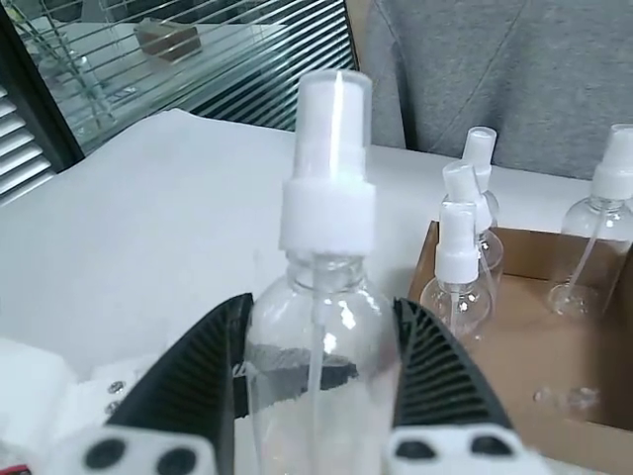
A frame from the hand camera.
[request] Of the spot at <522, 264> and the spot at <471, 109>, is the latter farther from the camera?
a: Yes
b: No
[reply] a
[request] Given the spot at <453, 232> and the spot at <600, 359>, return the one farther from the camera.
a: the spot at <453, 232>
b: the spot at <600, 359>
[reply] b
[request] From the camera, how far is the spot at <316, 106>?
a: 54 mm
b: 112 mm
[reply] b
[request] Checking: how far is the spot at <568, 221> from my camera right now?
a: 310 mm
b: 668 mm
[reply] a
